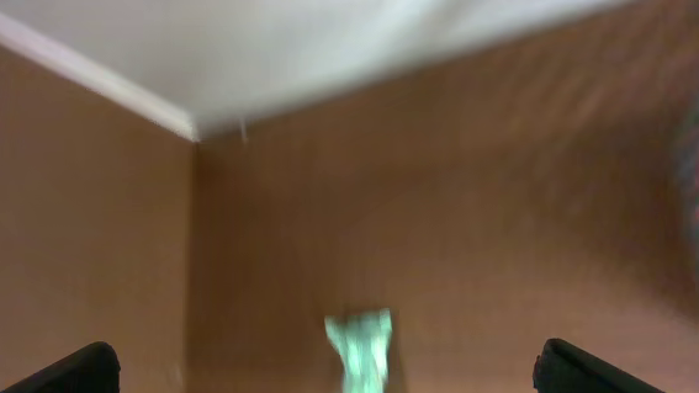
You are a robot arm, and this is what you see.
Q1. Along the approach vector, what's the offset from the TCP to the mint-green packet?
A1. 12.0 in

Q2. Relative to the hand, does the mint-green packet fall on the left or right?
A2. right

